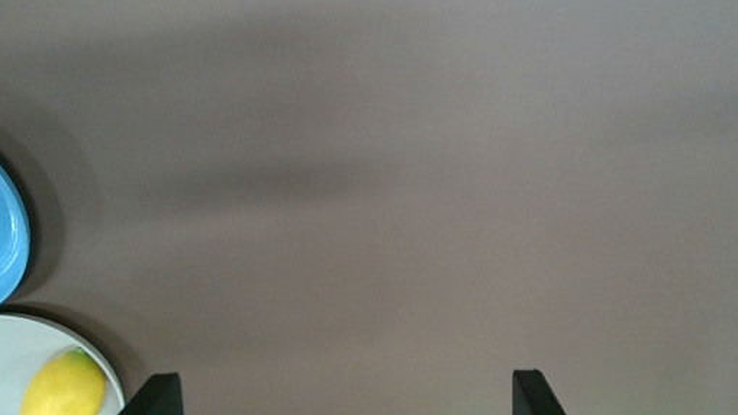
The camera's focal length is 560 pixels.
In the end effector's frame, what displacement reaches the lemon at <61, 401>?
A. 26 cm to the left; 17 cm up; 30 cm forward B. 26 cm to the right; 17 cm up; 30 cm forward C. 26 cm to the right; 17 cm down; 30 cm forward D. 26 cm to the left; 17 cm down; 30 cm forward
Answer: D
